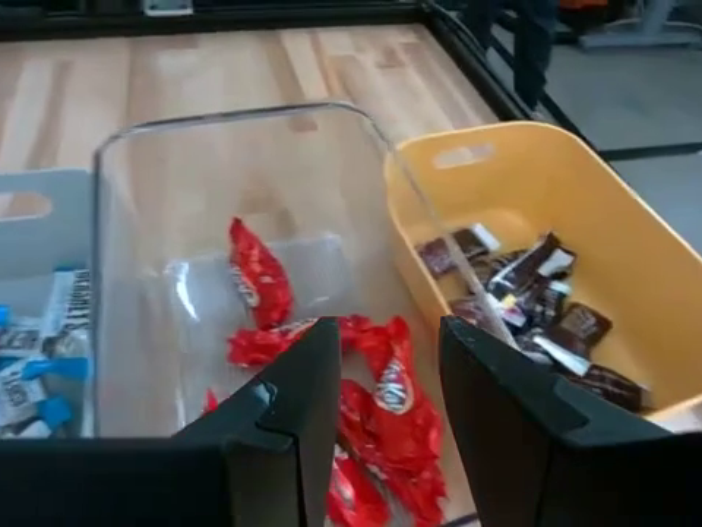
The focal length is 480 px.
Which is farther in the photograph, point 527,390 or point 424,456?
point 424,456

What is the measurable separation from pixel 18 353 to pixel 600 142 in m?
2.15

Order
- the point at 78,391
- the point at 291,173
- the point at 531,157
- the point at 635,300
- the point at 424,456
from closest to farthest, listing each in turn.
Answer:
the point at 424,456 → the point at 78,391 → the point at 635,300 → the point at 531,157 → the point at 291,173

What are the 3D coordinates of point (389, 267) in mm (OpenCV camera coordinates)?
(27, 2, 338)

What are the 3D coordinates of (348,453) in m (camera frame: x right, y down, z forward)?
(-0.001, 0.094, 0.236)

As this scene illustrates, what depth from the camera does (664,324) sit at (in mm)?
278

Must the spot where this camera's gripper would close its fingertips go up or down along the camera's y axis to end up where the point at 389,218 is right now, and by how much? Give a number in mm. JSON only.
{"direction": "up", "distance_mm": 47}

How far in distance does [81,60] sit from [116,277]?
377 mm

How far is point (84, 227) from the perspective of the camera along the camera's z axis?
0.29 meters

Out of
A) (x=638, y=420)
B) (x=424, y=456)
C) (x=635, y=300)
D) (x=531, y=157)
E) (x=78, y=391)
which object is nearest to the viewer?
(x=638, y=420)

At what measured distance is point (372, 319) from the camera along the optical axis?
1.007ft

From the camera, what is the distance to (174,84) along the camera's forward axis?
0.47m

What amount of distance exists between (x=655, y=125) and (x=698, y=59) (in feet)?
2.81

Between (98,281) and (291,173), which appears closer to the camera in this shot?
(98,281)

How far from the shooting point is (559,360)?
0.879 ft

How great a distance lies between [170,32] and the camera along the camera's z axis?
1.734 ft

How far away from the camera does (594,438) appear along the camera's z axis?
5.7 cm

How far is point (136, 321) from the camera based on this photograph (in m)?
0.25

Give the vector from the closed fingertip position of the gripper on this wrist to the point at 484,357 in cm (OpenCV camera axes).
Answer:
(1.2, -0.2, -2.6)

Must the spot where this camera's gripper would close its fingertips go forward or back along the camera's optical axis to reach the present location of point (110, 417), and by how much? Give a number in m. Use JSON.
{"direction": "forward", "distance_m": 0.057}

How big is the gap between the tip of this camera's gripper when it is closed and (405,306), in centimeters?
20.9

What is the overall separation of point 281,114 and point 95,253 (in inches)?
5.37

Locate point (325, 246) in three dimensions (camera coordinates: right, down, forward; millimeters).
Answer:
(-18, -12, 346)

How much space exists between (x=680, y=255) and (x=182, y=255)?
310 millimetres

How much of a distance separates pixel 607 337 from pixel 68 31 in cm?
58.5

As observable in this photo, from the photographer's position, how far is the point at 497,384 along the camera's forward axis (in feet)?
0.25

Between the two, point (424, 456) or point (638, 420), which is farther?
point (424, 456)
